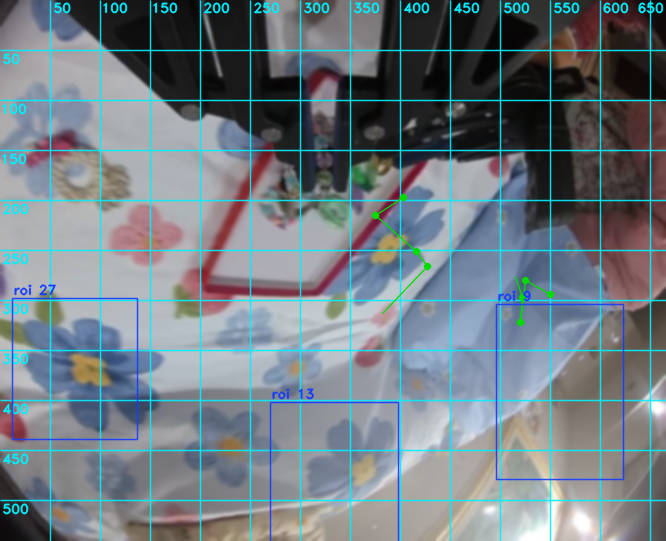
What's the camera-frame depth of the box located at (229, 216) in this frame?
26.7 centimeters
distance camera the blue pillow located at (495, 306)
70.5 centimeters
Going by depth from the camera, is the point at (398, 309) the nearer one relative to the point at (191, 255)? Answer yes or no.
no
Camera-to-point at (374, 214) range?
39.5 centimeters
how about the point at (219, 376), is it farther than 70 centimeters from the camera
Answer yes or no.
no
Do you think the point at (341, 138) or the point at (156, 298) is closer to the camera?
the point at (341, 138)
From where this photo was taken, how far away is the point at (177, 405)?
38.6 centimeters
